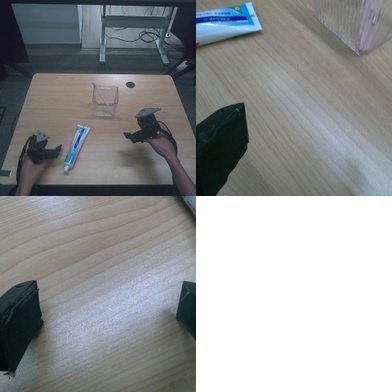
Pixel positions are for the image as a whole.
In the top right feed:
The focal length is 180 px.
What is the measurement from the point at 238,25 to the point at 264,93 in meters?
0.100

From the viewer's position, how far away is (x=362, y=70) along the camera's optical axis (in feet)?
0.669

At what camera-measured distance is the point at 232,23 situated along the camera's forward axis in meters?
0.237

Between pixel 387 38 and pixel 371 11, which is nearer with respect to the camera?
pixel 371 11

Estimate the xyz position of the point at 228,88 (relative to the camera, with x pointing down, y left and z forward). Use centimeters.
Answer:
(-1.1, 7.4, 21.4)

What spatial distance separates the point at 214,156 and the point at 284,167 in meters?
0.114

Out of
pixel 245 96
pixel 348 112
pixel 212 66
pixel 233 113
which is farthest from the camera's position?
pixel 212 66

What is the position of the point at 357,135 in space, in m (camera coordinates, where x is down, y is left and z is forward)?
(0.038, -0.064, 0.171)

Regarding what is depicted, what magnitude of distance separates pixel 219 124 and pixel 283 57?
16.8cm

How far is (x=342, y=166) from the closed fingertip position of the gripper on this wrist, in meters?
0.080

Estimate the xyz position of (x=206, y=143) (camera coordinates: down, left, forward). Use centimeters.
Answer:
(1.5, 2.8, 6.1)

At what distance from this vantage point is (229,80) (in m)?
0.219

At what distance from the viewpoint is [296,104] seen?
0.195 metres

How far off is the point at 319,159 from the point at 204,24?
0.677ft

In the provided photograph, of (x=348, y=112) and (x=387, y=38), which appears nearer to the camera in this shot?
(x=348, y=112)

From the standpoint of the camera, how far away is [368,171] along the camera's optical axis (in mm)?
156

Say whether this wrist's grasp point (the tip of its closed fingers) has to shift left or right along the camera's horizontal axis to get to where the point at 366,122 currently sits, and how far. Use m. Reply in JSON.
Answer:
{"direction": "right", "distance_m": 0.051}

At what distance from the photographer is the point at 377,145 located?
0.165 metres

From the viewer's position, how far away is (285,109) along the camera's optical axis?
0.194 m

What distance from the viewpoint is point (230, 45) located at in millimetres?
243

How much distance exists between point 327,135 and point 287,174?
2.01 inches

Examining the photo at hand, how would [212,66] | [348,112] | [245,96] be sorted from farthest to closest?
[212,66], [245,96], [348,112]

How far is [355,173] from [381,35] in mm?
156

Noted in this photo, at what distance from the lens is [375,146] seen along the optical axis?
164 millimetres

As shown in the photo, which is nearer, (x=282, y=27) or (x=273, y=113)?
(x=273, y=113)

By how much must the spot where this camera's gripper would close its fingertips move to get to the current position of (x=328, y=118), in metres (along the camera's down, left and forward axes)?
(0.015, -0.012, 0.073)

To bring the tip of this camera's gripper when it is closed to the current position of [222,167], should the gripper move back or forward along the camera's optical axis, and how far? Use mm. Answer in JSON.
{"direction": "back", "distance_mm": 40}
